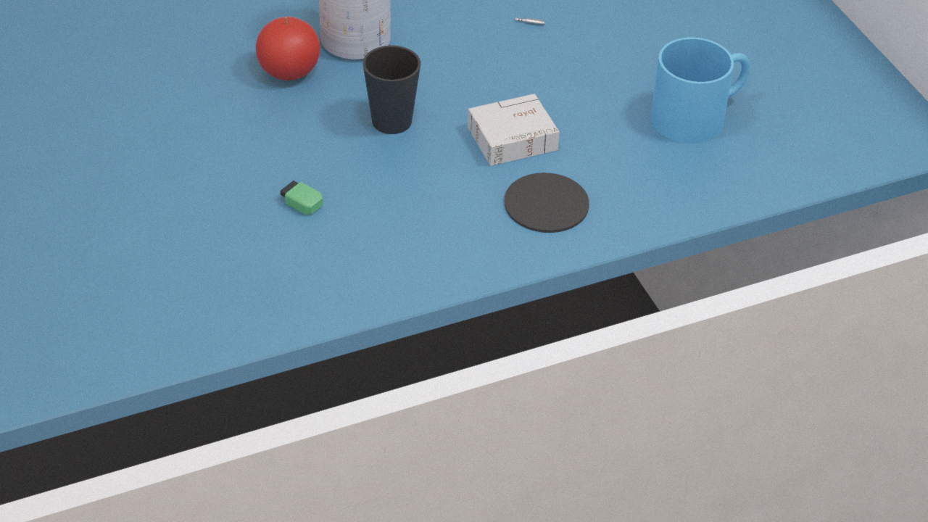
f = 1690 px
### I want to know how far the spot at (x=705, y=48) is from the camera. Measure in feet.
6.4

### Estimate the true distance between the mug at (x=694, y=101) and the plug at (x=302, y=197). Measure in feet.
1.5

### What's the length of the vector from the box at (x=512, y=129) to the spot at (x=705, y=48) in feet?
0.8

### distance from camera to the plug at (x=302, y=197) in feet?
6.0

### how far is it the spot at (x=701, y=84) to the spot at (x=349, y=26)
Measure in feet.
1.4

